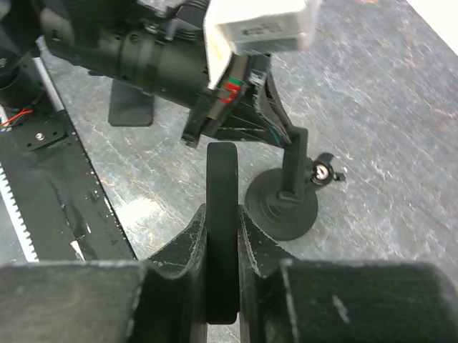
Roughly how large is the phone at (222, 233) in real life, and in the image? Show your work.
Real size ≈ 6.8 cm
Edge pixels: (222, 142), (222, 324)
Apparent size = 324 − 142 = 182 px
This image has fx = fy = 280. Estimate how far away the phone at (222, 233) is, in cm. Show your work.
Depth = focal length × real size ÷ apparent size = 280 × 6.8 ÷ 182 = 10.5 cm
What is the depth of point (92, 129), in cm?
45.0
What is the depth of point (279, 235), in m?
0.414
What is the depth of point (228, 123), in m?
0.241
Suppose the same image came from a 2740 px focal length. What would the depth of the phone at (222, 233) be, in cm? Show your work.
Depth = focal length × real size ÷ apparent size = 2740 × 6.8 ÷ 182 = 102.4 cm
